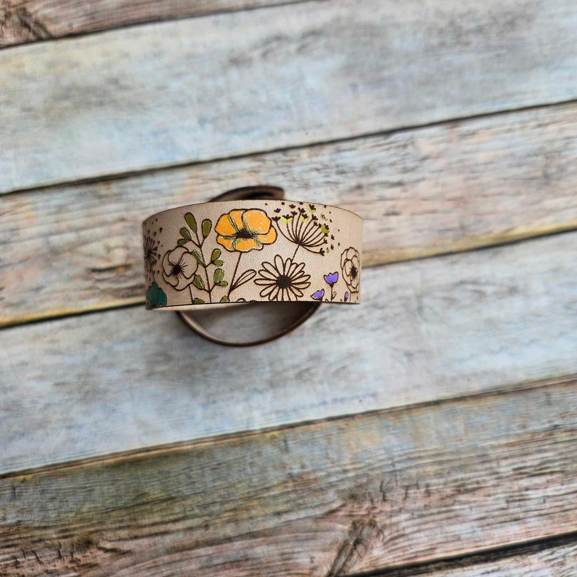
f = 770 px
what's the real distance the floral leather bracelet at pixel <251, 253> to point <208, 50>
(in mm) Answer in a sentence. I get 102 millimetres.
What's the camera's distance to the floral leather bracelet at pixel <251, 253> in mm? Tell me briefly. About 227 millimetres.
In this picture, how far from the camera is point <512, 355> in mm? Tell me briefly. About 290 millimetres from the camera.
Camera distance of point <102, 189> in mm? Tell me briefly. 289 millimetres, roughly.
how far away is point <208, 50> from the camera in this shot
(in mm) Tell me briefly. 289 millimetres from the camera.
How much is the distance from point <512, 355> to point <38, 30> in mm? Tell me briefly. Just about 216 millimetres.
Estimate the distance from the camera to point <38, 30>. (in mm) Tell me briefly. Approximately 289 millimetres.
